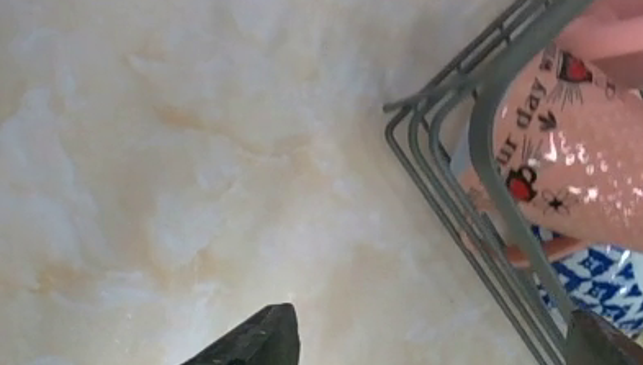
Guess how far pixel (359, 293) is from the lens.
A) 7.9 cm B) 15.9 cm C) 64.4 cm D) 32.0 cm
Answer: D
How far are pixel (116, 190) and pixel (156, 118) from each other?
A) 1.0 cm B) 3.0 cm C) 0.6 cm D) 1.7 cm
Answer: B
Kindly provide the distance between pixel (306, 38) and pixel (359, 293).
A) 11.3 cm B) 6.9 cm
Answer: A
How far does the camera sit from pixel (15, 85)?
A) 26.0 cm B) 14.6 cm C) 8.2 cm
Answer: A
What's the camera's distance to pixel (156, 118)?
A) 117.9 cm B) 27.9 cm C) 57.4 cm D) 13.6 cm
Answer: B
